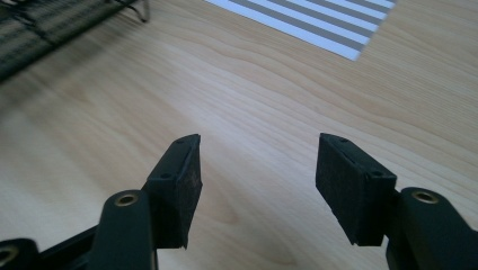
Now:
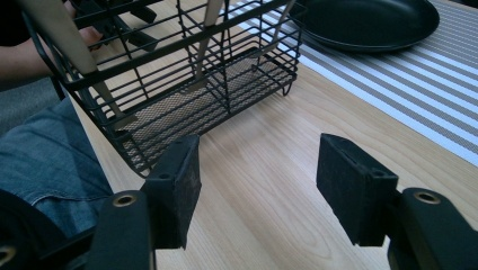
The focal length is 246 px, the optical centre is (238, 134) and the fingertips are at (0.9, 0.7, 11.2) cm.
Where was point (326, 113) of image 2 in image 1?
[194, 33]
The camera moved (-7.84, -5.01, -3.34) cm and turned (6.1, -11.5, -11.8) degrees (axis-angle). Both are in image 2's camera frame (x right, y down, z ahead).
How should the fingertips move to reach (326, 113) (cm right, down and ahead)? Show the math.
Match in image 1: (194, 33)
Lens distortion: small
With the camera's turn undone = (194, 33) rotated by (-6.1, 11.5, 11.8) degrees = (262, 61)
Shift in x = 262 − 326 = -64 px
Pixels from centre = 262 − 238 = 24 px
Depth = (focal length × move right − pixels from centre × move ahead) ÷ shift = (246 × (-7.84) − 24 × (-3.34)) ÷ (-64) = (-1928.64 − (-80.16)) ÷ (-64) = -1848.48 ÷ (-64) = 28.9 cm
Right of the camera = (x − centre x) × depth ÷ focal length = (326 − 238) × 28.9 ÷ 246 = 10.3 cm
Down from the camera = (y − centre y) × depth ÷ focal length = (113 − 134) × 28.9 ÷ 246 = -2.5 cm
From the fingertips = (right, down, depth) − fingertips = (10.3, -2.5, 28.9) − (0.9, 0.7, 11.2) = (9.4, -3.2, 17.7) cm
Between the fingers? no
